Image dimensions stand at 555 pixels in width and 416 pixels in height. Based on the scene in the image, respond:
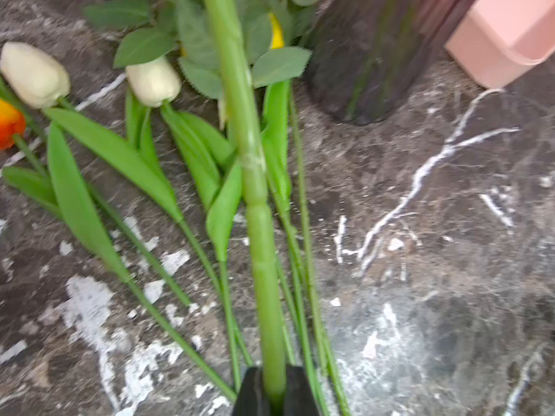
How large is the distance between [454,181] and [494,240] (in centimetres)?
6.2

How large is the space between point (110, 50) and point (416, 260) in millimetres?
315

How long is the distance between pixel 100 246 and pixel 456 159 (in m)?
0.321

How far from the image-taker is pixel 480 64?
34.2 cm

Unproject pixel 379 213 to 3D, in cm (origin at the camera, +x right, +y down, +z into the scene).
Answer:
(9.0, 0.4, 30.6)

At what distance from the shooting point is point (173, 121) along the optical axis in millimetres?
260

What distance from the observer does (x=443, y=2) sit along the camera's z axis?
7.85 inches

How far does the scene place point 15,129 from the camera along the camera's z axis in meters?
0.241

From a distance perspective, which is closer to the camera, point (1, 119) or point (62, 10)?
point (1, 119)

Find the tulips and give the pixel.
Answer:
(32, 73)

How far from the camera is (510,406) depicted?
29.4cm

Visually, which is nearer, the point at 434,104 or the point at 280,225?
the point at 280,225

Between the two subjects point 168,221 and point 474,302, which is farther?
point 474,302

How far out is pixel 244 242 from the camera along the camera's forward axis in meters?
0.276

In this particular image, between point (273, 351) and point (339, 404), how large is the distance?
21.9 centimetres

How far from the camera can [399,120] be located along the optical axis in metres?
0.332

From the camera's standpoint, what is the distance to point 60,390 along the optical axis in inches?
9.09

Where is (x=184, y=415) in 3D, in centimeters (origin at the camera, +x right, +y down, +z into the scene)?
(-6.4, 13.4, 24.3)
